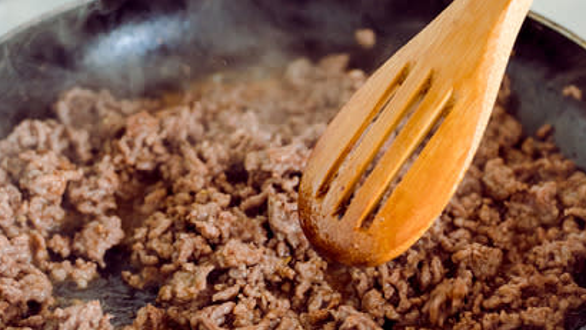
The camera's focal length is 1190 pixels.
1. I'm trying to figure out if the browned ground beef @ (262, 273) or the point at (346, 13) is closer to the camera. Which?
browned ground beef @ (262, 273)
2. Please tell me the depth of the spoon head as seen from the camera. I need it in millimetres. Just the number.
374
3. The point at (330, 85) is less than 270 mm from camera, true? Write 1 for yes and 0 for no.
0
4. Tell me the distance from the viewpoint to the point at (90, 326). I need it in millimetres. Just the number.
379
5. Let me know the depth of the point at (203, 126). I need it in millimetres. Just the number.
456
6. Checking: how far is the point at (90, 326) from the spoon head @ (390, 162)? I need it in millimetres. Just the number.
109
